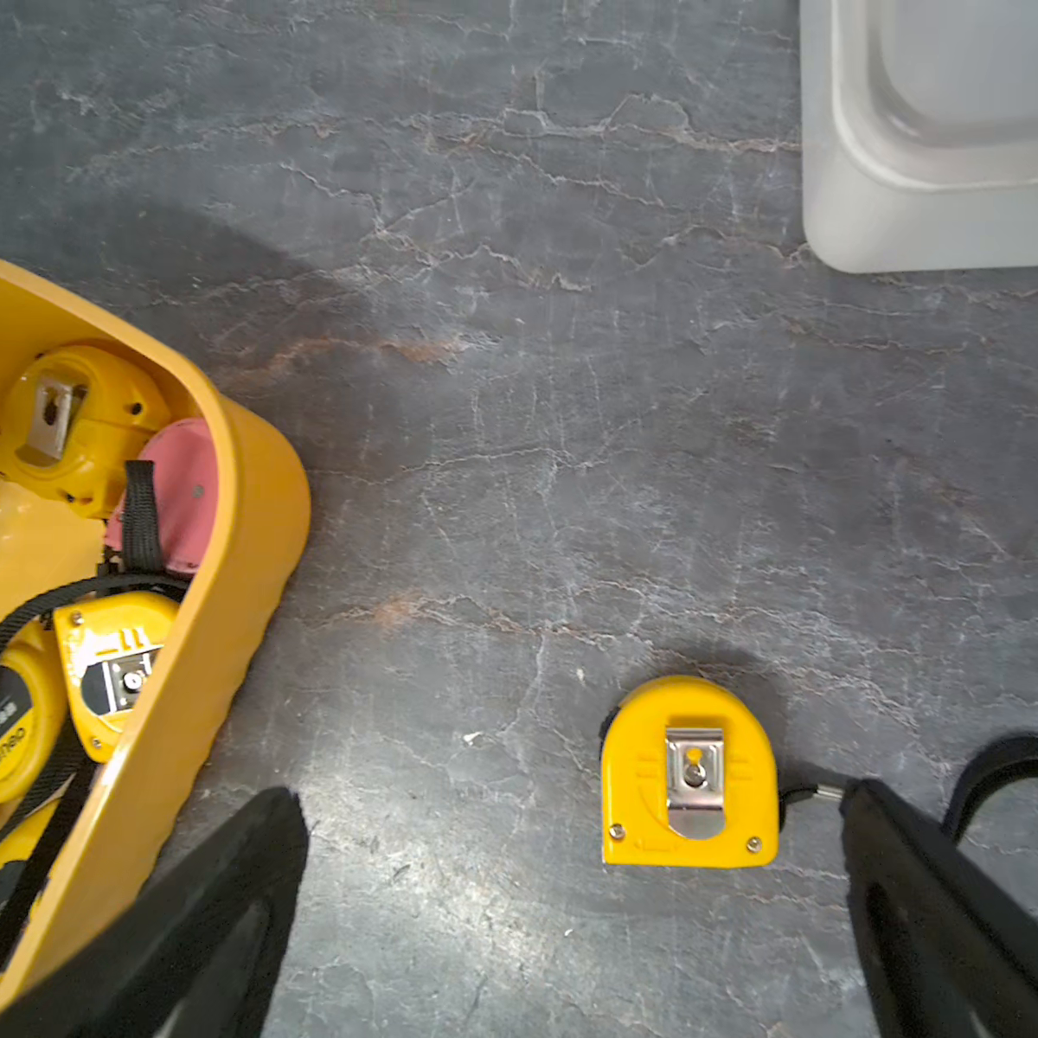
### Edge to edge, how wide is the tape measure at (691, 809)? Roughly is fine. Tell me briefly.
Somewhere near 0.06 m.

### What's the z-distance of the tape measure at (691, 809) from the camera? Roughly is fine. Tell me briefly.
0.19 m from the camera.

